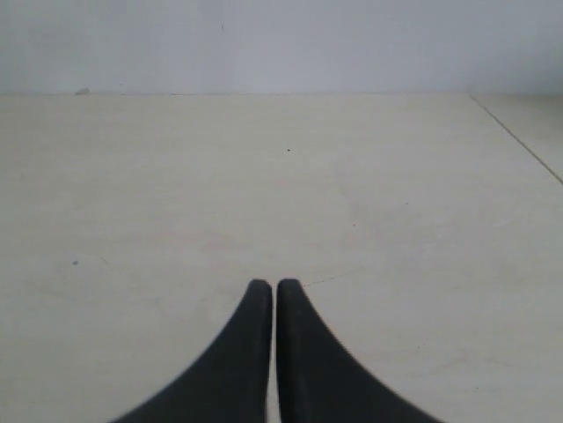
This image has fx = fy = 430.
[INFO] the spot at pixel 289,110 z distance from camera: 64.8 cm
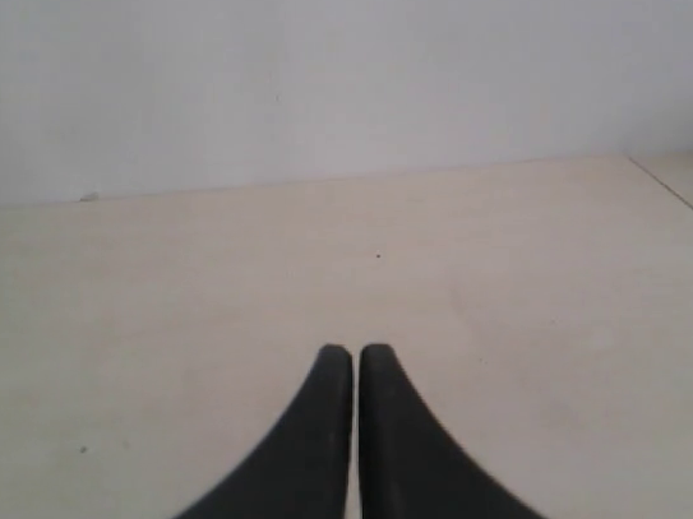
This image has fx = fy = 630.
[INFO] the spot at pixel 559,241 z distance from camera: 57.1 cm
